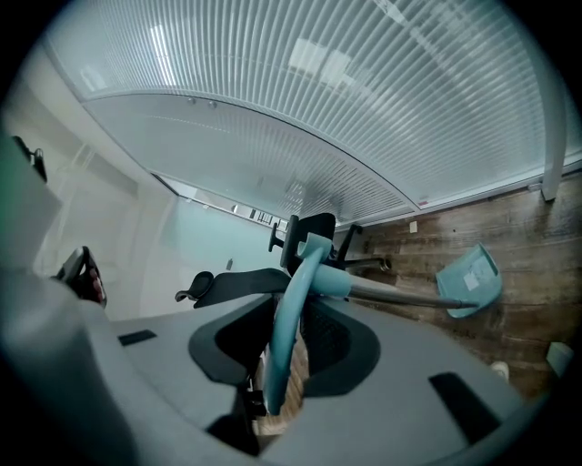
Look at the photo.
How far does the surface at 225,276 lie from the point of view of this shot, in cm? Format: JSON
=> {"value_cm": 91.3}
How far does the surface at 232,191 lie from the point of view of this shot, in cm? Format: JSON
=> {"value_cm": 116.9}
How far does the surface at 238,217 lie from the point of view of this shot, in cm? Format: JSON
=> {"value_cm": 221.8}
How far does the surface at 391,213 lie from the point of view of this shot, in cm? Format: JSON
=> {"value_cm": 73.0}
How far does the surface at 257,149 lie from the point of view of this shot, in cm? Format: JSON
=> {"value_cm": 58.9}
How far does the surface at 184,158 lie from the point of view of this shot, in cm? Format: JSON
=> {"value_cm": 79.0}
